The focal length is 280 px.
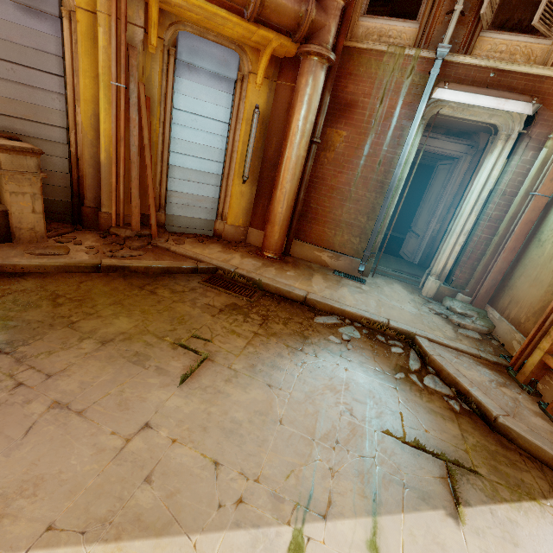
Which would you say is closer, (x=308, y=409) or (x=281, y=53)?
(x=308, y=409)

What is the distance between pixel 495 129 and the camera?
6.49 m

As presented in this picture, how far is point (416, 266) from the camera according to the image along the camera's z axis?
828 cm

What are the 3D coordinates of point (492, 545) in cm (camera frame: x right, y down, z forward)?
(169, 211, 216)

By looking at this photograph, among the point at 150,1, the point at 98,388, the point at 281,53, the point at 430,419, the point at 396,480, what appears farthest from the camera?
the point at 281,53

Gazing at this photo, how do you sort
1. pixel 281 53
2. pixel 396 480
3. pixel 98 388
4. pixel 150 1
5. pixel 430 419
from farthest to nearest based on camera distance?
pixel 281 53
pixel 150 1
pixel 430 419
pixel 98 388
pixel 396 480

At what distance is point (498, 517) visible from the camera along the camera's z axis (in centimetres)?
238

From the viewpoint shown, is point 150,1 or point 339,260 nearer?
point 150,1

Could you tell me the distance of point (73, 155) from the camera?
536 cm

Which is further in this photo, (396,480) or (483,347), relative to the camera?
(483,347)

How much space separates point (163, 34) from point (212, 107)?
1.38 m

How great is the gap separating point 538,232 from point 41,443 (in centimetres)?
757

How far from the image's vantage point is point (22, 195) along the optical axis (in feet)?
14.3

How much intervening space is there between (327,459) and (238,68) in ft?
22.6

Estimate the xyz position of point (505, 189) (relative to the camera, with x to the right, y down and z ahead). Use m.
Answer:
(4.41, -1.68, 5.34)

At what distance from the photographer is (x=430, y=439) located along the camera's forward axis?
298 cm

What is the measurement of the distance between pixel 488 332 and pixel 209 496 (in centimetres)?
573

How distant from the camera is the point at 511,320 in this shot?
5.13 metres

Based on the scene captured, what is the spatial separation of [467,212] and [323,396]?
518cm

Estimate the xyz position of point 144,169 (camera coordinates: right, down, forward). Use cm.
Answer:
(-275, -223, 577)

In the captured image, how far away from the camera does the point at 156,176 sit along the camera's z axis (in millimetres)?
5992

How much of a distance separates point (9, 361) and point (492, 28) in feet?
54.4

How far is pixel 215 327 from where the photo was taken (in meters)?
3.92
